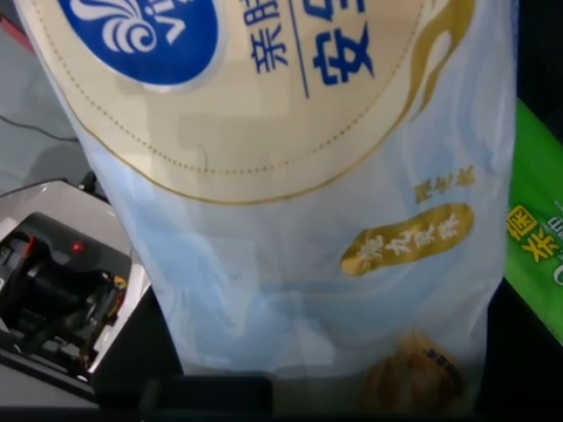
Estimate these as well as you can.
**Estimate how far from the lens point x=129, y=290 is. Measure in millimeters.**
About 946 mm.

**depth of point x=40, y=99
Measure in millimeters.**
Its depth is about 1121 mm.

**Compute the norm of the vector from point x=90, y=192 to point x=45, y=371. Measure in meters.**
Best guess: 0.697 m.

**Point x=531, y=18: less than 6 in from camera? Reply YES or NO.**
NO

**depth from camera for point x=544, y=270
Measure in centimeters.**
It's about 18.9 cm away.

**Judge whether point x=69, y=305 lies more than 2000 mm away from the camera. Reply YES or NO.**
NO

